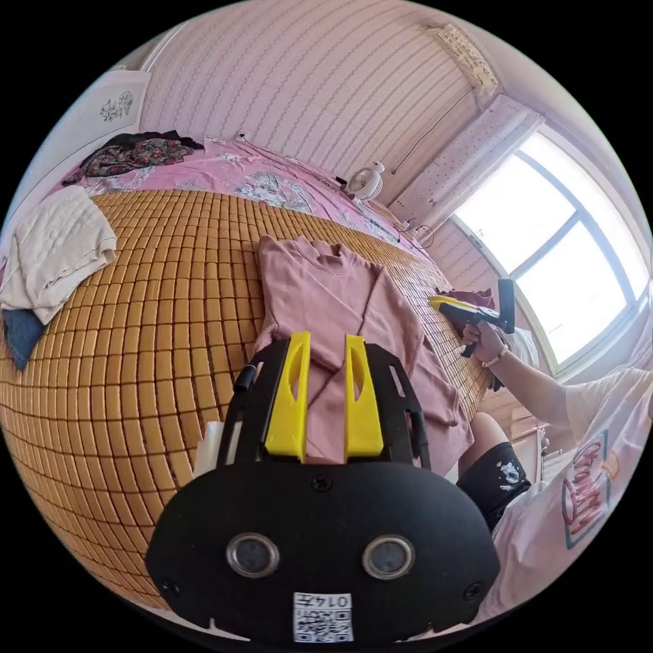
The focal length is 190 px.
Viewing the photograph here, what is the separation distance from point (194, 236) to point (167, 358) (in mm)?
255

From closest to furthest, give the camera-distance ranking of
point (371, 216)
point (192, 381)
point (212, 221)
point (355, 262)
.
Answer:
point (192, 381) → point (212, 221) → point (355, 262) → point (371, 216)

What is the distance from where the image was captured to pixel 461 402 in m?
0.469

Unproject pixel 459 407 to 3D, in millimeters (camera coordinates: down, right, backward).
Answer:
(209, 358, -432)

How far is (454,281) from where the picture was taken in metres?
1.567

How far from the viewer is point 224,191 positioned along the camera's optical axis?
1.396 ft

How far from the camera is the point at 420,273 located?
2.887 ft

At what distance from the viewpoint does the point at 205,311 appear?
24.0 centimetres

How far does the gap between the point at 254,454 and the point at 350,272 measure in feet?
1.552

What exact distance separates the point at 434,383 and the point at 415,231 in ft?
4.067

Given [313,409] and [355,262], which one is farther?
[355,262]

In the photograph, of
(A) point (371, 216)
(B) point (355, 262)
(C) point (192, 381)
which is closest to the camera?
(C) point (192, 381)

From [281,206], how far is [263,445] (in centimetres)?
67.3

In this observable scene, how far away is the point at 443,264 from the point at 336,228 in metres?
1.519

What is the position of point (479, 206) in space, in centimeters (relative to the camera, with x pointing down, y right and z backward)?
(-128.8, 153.3, -133.4)

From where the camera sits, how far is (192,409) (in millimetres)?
170

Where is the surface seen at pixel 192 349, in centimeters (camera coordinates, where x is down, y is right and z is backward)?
(2.3, -17.5, -20.5)

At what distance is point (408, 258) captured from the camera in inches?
35.93

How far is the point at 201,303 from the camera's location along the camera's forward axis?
24.1cm

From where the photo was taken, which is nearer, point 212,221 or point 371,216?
point 212,221

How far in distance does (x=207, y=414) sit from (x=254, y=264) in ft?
0.881

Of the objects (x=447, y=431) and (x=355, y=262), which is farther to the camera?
(x=355, y=262)

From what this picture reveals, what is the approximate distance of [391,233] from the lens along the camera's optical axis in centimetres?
101.8
